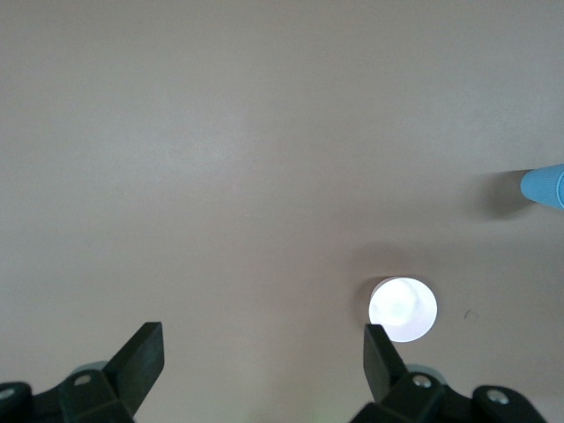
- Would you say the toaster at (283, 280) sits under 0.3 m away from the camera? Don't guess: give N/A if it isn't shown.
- N/A
- Can the camera see the blue cup right now?
- yes
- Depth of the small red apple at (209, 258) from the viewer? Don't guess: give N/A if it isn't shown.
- N/A
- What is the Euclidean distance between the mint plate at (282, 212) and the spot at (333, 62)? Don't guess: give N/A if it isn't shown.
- N/A
- What is the depth value of the spot at (30, 240)?
- 0.657 m
